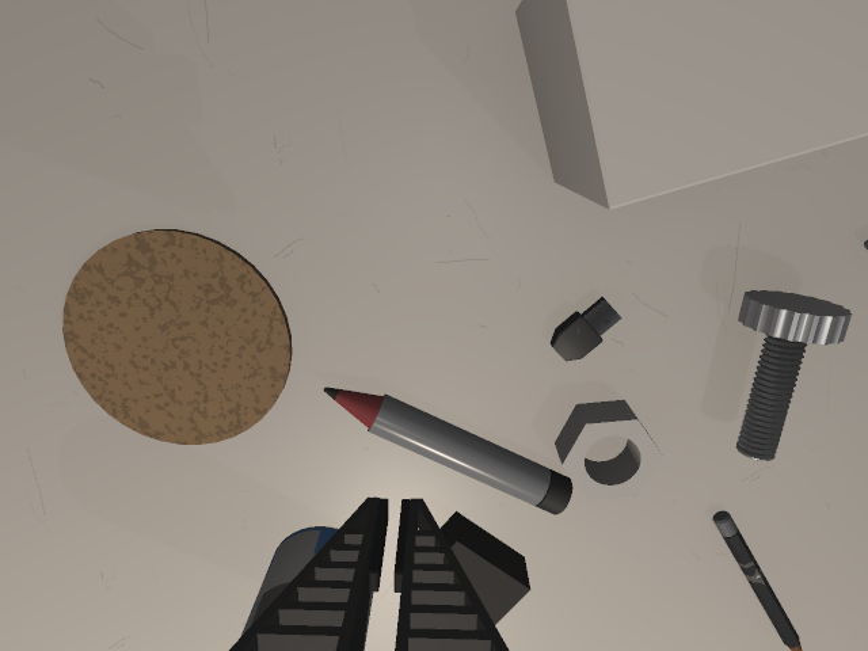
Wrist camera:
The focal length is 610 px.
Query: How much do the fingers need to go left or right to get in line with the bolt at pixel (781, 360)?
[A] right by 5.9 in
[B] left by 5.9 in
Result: [A] right by 5.9 in
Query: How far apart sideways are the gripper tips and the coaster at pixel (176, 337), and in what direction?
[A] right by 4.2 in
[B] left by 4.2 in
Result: [B] left by 4.2 in
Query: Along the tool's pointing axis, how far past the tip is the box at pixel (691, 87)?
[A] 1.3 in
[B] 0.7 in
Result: [A] 1.3 in
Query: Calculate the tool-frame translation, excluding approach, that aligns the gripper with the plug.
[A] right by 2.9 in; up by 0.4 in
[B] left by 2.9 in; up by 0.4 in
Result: [A] right by 2.9 in; up by 0.4 in
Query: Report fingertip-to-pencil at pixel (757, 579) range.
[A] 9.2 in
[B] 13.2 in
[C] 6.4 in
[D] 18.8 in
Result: [A] 9.2 in
